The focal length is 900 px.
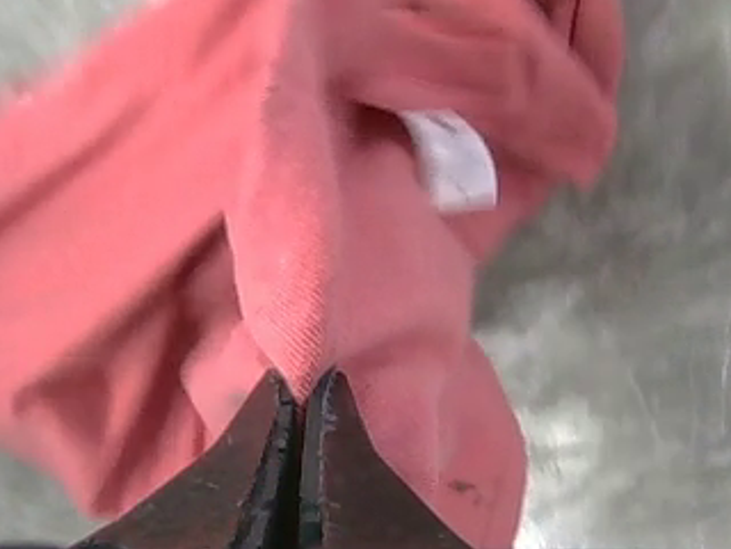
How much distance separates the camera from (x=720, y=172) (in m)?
0.337

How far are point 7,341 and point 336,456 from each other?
361mm

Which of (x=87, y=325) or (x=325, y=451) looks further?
(x=87, y=325)

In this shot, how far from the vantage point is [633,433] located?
34.7 cm

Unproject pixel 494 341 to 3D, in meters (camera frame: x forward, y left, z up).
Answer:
(0.366, -0.052, -0.027)

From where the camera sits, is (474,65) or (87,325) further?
(87,325)

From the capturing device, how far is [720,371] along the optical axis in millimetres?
336

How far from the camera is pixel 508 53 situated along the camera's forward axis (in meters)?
0.288

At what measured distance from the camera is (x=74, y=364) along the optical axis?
1.348ft

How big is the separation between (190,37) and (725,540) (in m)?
0.305

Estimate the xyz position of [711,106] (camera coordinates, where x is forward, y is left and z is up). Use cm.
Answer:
(33.8, -12.9, 6.3)

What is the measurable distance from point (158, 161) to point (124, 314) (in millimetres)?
72

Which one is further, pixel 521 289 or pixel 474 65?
pixel 521 289

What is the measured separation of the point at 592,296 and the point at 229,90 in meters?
0.180

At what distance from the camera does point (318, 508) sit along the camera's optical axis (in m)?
0.088

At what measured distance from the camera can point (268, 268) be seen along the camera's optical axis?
15.0 centimetres

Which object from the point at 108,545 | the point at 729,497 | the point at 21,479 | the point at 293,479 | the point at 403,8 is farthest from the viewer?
the point at 21,479

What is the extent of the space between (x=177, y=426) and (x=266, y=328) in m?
0.269

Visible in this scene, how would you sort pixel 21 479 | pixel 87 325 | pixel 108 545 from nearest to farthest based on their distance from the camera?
pixel 108 545, pixel 87 325, pixel 21 479

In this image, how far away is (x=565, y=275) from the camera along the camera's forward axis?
1.170 feet

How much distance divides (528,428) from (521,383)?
0.018 meters

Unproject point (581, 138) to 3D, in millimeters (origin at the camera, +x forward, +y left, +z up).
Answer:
(316, -75, 47)

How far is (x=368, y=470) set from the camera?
9.9 cm
